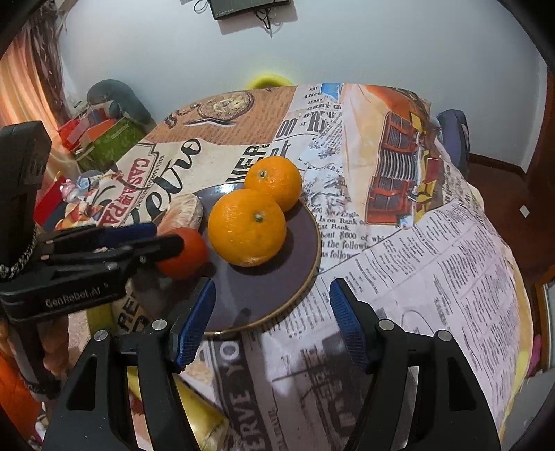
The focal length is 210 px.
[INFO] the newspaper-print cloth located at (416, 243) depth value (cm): 17
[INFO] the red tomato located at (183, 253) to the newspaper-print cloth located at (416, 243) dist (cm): 21
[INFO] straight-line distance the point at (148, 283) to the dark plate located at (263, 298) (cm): 11
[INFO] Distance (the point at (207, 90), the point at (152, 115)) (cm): 50
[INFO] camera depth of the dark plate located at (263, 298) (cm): 16
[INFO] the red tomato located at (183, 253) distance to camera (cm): 16
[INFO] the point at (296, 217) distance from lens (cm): 21
